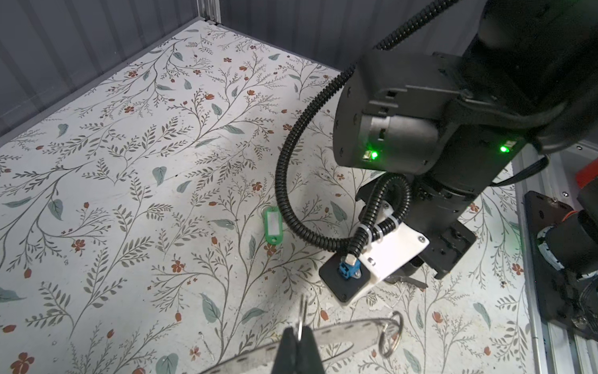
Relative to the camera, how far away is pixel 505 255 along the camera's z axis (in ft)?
1.211

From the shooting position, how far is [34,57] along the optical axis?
39.6 cm

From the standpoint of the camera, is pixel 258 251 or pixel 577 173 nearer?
pixel 258 251

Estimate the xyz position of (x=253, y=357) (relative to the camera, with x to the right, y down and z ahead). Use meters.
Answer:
(-0.045, 0.156, 0.262)

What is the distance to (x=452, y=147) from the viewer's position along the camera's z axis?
0.187m

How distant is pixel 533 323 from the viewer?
1.052 ft

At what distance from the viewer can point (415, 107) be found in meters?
0.156

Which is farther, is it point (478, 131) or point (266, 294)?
point (266, 294)

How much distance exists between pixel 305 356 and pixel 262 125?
1.329ft

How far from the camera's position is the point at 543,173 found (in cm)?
48.1

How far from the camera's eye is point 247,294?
0.294 meters

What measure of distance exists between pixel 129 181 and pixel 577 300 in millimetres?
586

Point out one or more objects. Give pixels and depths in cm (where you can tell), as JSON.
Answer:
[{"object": "bright green tag", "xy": [272, 225], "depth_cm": 34.2}, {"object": "keyring", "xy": [344, 333]}]

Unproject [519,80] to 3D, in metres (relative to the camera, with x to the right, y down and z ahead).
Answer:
(0.124, -0.056, 0.153)

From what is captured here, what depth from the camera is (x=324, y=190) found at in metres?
0.391

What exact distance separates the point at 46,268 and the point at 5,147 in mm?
195

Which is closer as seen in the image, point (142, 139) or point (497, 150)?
point (497, 150)

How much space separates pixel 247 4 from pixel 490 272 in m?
0.695
